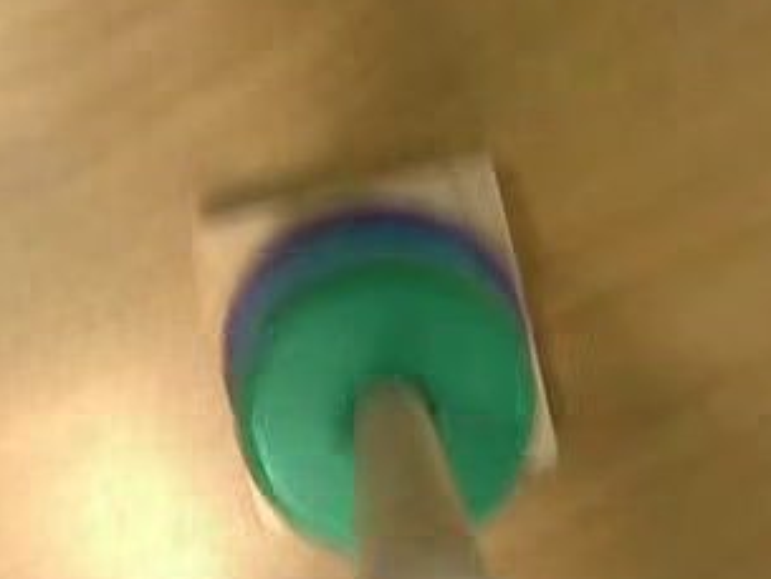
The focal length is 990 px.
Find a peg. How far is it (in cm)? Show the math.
Pixel: (418, 529)
Endpoints: (353, 558), (464, 516)
Size in the image = sqrt((464 - 353)**2 + (558 - 516)**2) = 119 px
True size ~ 1.4 cm
Distance = focal length * true size / size in the image = 990 * 1.4 / 119 = 11.6 cm
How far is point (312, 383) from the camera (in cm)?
18.4
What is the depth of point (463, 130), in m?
0.281
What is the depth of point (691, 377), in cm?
28.7
